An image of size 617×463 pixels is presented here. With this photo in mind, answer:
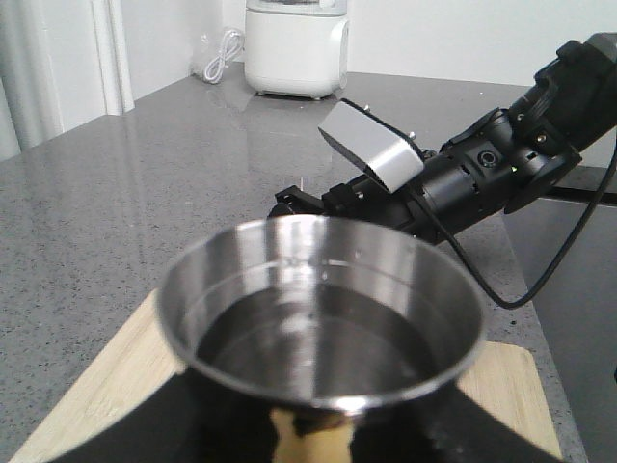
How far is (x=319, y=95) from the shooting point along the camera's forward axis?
3.201ft

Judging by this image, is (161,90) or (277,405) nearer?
(277,405)

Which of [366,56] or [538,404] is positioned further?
[366,56]

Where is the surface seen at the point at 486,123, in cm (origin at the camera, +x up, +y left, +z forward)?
(6.2, -12.5, 33.7)

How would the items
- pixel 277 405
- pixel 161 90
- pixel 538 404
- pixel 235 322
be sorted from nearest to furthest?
pixel 277 405 < pixel 235 322 < pixel 538 404 < pixel 161 90

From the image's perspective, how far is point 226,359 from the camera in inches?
4.50

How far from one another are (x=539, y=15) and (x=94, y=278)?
1173mm

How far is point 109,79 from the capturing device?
0.805 m

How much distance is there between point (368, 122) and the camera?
0.836ft

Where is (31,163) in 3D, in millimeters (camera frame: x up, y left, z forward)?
(62, 356, 616)

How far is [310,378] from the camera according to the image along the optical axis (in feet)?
0.409

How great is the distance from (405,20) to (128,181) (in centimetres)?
88.8

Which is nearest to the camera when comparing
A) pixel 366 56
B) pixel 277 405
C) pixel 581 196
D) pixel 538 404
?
pixel 277 405

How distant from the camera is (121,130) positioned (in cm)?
75.0

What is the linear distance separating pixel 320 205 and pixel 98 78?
617 millimetres

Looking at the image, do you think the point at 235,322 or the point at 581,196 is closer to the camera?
the point at 235,322

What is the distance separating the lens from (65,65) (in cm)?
71.8

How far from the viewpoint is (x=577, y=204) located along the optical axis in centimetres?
74.5

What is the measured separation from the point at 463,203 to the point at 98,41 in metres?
0.692

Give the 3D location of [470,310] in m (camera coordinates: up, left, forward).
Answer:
(-0.020, -0.034, 0.100)

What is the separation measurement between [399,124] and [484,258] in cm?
43.7

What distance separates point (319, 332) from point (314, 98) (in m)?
0.914

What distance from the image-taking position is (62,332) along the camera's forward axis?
347 millimetres
